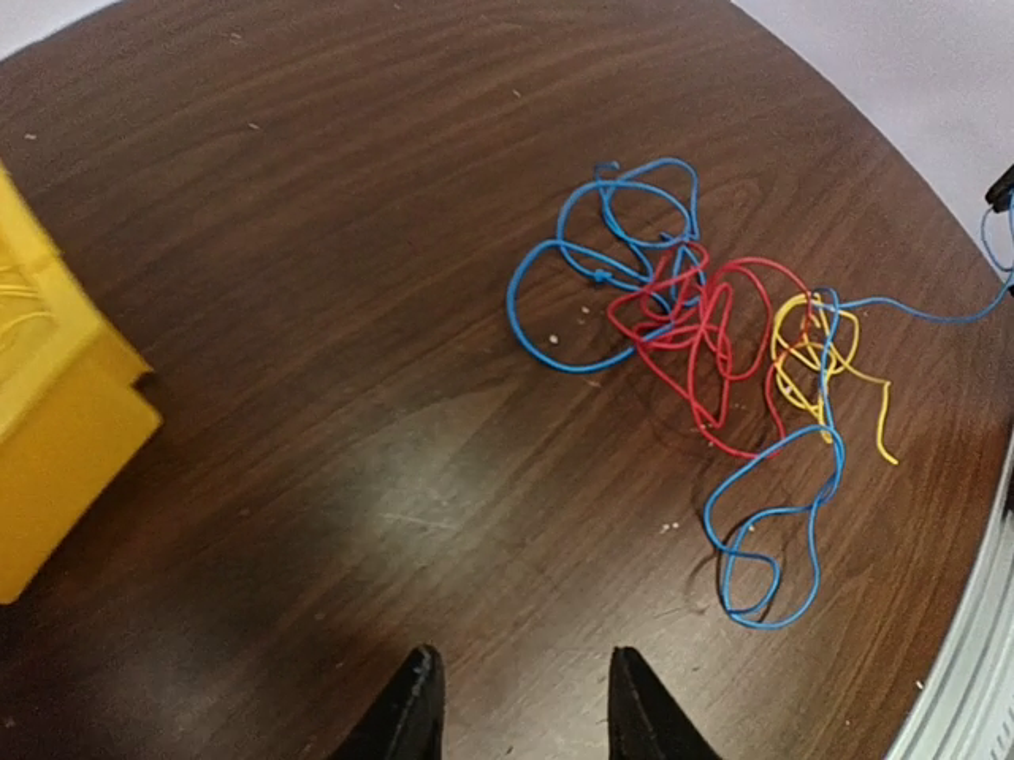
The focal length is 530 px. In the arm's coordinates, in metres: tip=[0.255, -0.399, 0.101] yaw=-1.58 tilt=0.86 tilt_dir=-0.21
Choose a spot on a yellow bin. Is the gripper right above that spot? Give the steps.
Yellow bin: at (75, 418)
Where the gripper would land: (467, 646)
Offset right in the picture ≈ -0.128 m
Offset up in the picture ≈ 0.052 m
Picture right, in the arm's axes = (cos(yaw), sin(yaw)) = (cos(-1.58), sin(-1.58)) = (-0.009, -1.000)
Picture up, in the arm's axes = (-sin(yaw), cos(yaw)) = (1.000, -0.009)
Move = offset right × picture right + offset up × picture up = -0.128 × (-0.009, -1.000) + 0.052 × (1.000, -0.009) = (0.053, 0.128) m
New position = tip + move = (0.255, -0.399) + (0.053, 0.128) = (0.308, -0.271) m
Distance to move = √(0.053² + 0.128²) = 0.139 m
Lined up (within 0.02 m)? 0.139 ≥ 0.02, so no
